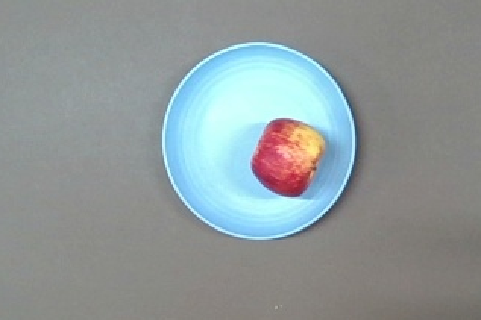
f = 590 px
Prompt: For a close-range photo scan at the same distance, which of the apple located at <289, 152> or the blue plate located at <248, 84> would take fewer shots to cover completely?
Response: the apple

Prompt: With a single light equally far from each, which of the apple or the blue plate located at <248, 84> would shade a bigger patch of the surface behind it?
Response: the blue plate

